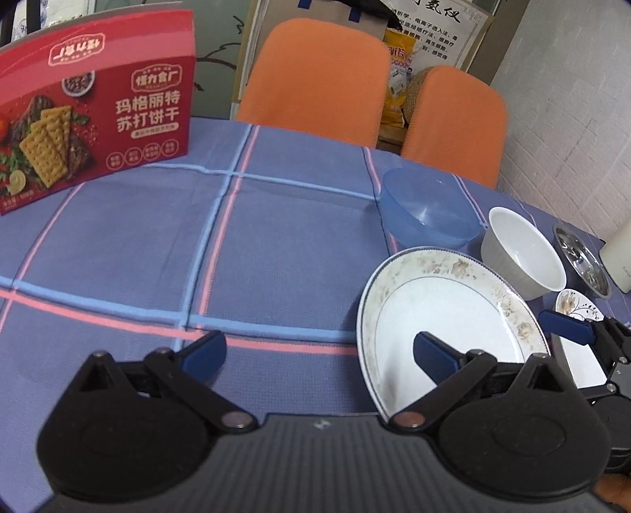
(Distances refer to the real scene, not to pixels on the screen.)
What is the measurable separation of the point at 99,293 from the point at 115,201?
0.094m

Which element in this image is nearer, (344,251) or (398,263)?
(398,263)

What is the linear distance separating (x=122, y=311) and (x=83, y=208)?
117 mm

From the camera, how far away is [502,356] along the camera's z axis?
19.8cm

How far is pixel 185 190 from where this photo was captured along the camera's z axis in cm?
23.1

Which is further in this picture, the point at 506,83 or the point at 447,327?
the point at 506,83

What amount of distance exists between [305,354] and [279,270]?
0.211 feet

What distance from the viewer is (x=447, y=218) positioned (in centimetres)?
28.3

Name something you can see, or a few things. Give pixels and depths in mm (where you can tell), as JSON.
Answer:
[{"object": "white cylinder", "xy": [619, 253]}, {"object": "white bowl", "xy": [523, 253], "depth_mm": 291}, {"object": "blue plastic bowl", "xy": [428, 207], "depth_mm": 301}, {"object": "red cracker box", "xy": [95, 115], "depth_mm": 168}]

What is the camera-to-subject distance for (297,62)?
62.0cm

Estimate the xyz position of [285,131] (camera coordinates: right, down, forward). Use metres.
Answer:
(-0.052, -0.168, 0.350)

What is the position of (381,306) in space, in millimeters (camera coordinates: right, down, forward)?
(37, 29, 190)

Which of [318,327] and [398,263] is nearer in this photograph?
[318,327]

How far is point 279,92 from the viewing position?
25.81 inches

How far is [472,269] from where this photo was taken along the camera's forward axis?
0.747ft

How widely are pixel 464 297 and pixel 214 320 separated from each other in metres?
0.190

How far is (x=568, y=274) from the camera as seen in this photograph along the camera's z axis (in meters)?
0.288

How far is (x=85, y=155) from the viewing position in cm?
18.6
